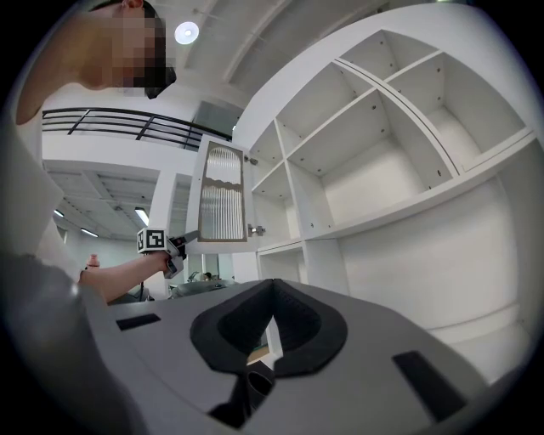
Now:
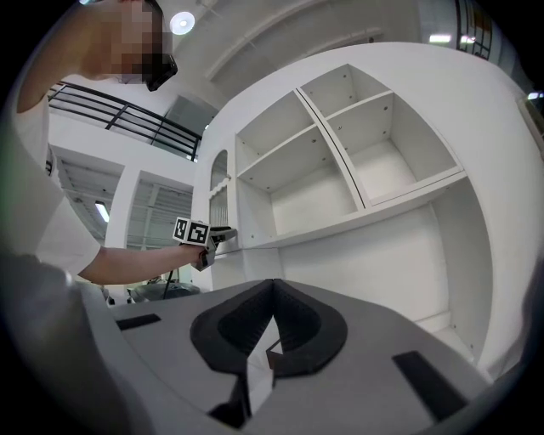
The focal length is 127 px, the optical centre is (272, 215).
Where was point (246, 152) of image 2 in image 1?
[290, 134]
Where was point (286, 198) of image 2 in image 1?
[341, 180]
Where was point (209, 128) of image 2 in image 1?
[238, 126]
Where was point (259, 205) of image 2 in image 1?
[313, 190]
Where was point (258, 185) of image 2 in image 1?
[309, 168]
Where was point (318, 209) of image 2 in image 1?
[383, 189]
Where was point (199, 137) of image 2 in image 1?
[229, 137]
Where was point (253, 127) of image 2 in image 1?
[293, 106]
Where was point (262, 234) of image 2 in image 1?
[320, 222]
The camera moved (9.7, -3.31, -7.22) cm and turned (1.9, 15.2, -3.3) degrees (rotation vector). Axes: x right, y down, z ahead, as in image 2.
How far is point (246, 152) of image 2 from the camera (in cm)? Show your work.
Same point in image 1: (290, 134)
Lens distortion: too large to triangulate
Depth by eye ≈ 68.7 cm
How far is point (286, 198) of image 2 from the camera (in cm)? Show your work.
Same point in image 1: (341, 180)
Lens distortion: too large to triangulate
Depth by eye ≈ 66.9 cm
